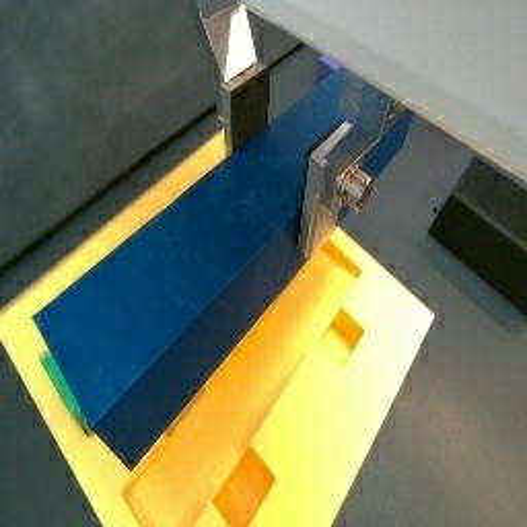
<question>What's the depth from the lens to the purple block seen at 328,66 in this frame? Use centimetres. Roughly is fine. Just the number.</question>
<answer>44</answer>
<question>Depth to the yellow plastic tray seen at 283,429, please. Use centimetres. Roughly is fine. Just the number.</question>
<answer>20</answer>
